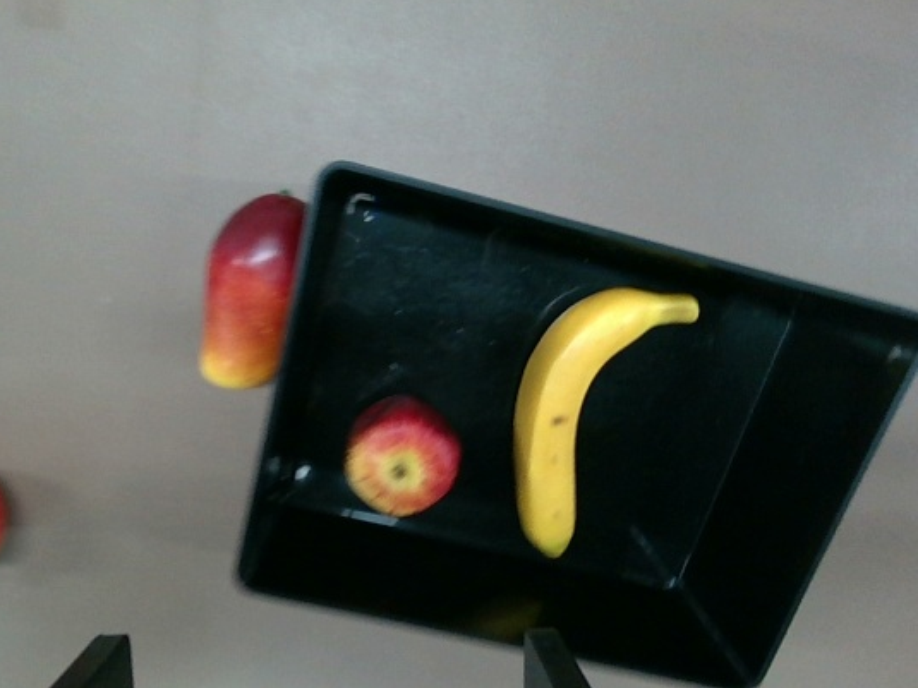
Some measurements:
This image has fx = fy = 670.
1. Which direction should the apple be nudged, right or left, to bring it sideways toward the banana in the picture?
Right.
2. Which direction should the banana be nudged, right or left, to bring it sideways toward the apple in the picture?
Left.
